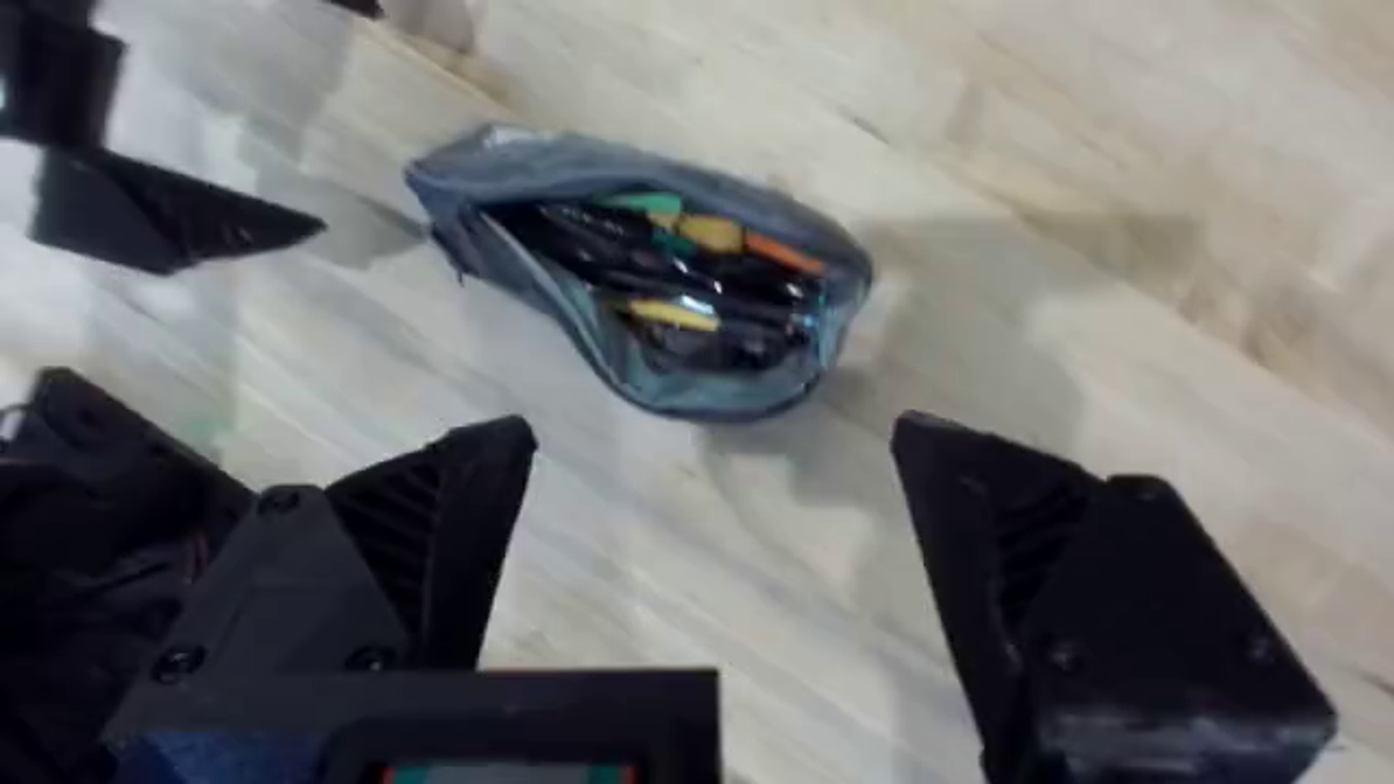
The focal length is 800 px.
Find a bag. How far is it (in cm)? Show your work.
Pixel: (632, 273)
Edge pixels: (420, 204), (841, 344)
Size in pixels = √((841 − 420)² + (344 − 204)²) = 444 px
Physical size ≈ 21.3 cm
Distance = focal length × physical size ÷ size in pixels = 800 × 21.3 ÷ 444 = 38.4 cm
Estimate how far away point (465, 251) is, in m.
0.39
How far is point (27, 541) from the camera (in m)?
0.41
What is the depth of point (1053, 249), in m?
0.40
